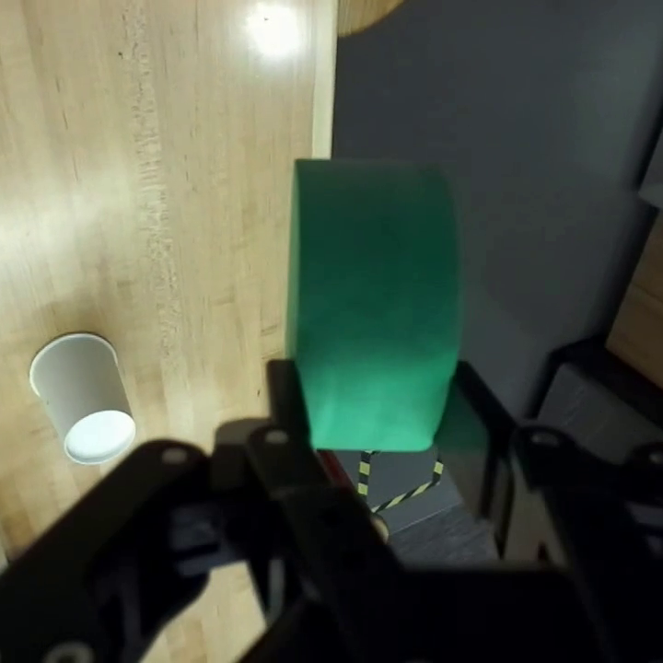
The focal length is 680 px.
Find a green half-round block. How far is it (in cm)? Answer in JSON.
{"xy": [375, 277], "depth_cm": 15.3}
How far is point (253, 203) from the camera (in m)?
0.614
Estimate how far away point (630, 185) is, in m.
2.655
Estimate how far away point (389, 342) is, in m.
0.153
